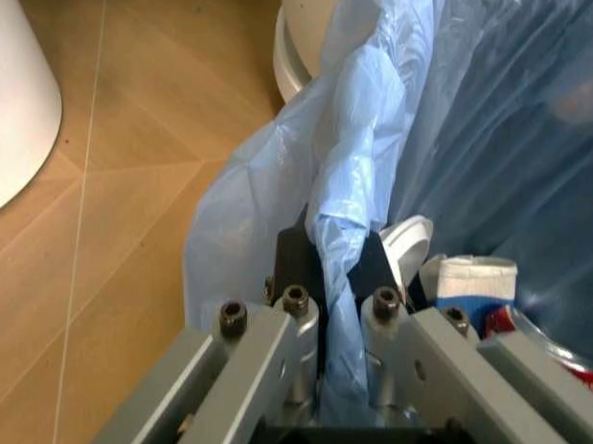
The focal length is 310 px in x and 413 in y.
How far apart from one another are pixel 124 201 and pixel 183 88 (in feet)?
0.70

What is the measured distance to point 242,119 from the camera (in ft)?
1.99

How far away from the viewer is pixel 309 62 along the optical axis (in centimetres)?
48.1

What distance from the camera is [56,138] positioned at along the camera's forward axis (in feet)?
1.74

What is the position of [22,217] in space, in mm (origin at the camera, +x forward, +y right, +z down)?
(472, -412, -5)

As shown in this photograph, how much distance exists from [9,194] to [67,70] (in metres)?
0.23

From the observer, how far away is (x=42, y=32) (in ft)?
2.05

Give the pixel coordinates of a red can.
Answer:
[560, 362]

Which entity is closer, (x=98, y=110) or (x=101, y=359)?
(x=101, y=359)

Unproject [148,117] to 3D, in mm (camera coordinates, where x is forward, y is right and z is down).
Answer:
(580, -274, -146)

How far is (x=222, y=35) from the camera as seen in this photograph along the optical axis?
695mm

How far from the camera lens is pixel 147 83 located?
612 millimetres

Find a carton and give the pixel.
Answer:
(477, 278)

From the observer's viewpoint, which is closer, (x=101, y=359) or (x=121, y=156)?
(x=101, y=359)

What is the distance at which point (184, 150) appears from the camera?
0.56 meters

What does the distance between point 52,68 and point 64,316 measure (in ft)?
1.26

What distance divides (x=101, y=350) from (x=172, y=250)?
13.7 cm

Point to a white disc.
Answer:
(411,247)

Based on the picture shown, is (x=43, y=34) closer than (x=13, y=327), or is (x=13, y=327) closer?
(x=13, y=327)

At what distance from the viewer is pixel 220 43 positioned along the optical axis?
68.4 centimetres
